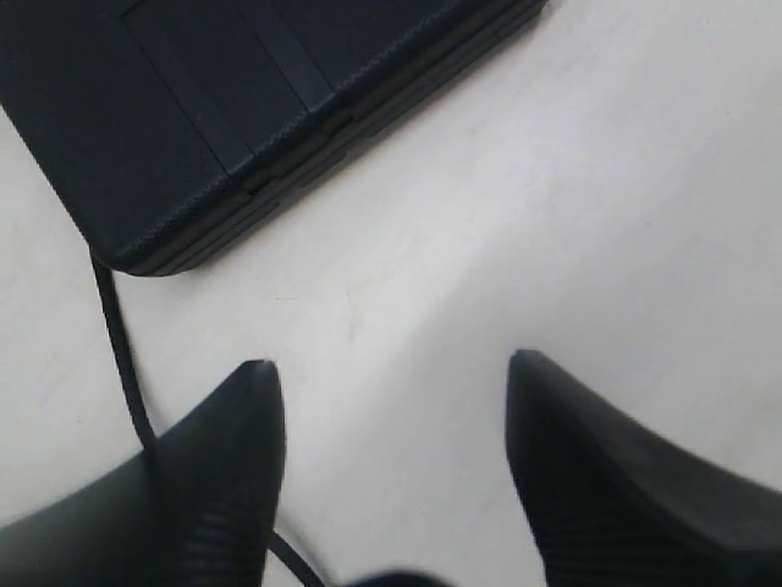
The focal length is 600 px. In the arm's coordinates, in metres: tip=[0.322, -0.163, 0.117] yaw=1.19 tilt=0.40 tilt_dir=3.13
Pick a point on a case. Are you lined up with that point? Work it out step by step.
Case: pixel (182, 110)
Going straight down, the gripper lands at: (441, 344)
Offset right in the image ≈ -0.091 m
Offset up in the image ≈ 0.090 m
Image right, in the arm's axes = (cos(yaw), sin(yaw)) = (cos(1.19), sin(1.19)) = (0.372, 0.928)
Image up, in the arm's axes = (-sin(yaw), cos(yaw)) = (-0.928, 0.372)
Move = offset right × image right + offset up × image up = -0.091 × (0.372, 0.928) + 0.090 × (-0.928, 0.372) = (-0.117, -0.051) m
Target = tip + move = (0.322, -0.163) + (-0.117, -0.051) = (0.205, -0.214) m
Distance to move = √((-0.117)² + (-0.051)²) = 0.128 m
Lined up (within 0.02 m)? 0.128 ≥ 0.02, so no
